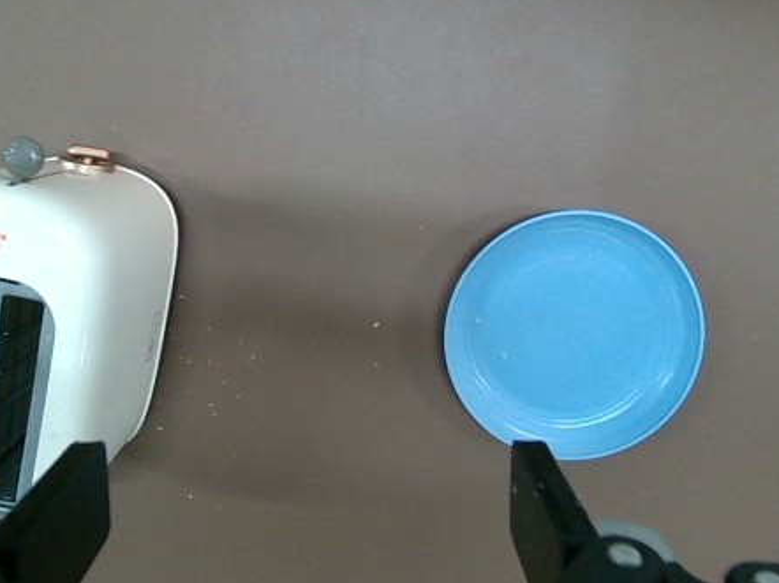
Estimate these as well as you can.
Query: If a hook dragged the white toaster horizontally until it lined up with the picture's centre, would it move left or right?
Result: Right
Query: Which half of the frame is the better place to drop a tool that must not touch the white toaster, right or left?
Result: Right
